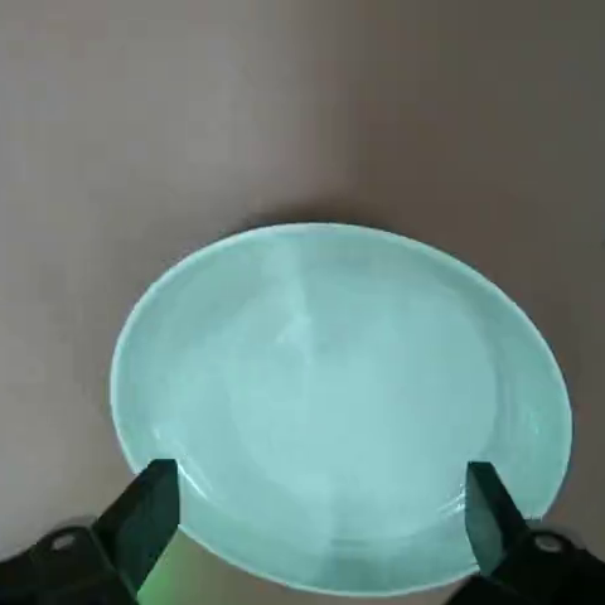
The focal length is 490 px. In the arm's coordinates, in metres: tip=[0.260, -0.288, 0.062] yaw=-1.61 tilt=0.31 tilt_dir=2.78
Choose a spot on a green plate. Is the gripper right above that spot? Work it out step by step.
Green plate: pixel (339, 403)
Where the gripper would land: (350, 363)
Offset right in the picture ≈ -0.005 m
Offset up in the picture ≈ -0.022 m
Picture right, in the arm's axes = (cos(yaw), sin(yaw)) = (cos(-1.61), sin(-1.61)) = (-0.039, -0.999)
Picture up, in the arm's axes = (-sin(yaw), cos(yaw)) = (0.999, -0.039)
Move = offset right · picture right + offset up · picture up = -0.005 · (-0.039, -0.999) + (-0.022) · (0.999, -0.039) = (-0.022, 0.006) m
Target = tip + move = (0.260, -0.288) + (-0.022, 0.006) = (0.238, -0.282) m
Distance to move = √((-0.022)² + 0.006²) = 0.023 m
Lined up (within 0.02 m)? 0.023 ≥ 0.02, so no
